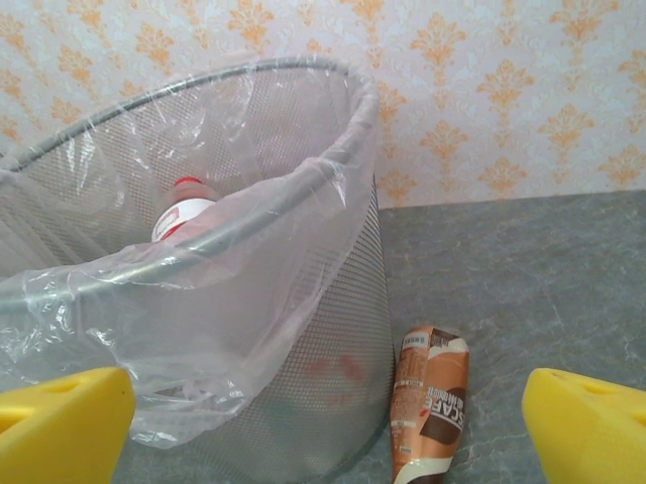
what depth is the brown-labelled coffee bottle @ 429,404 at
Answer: 0.302 metres.
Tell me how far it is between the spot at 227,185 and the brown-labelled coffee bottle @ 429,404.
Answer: 0.266 metres.
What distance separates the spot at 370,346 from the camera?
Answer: 0.285 metres.
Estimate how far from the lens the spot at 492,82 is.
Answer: 0.456 metres.
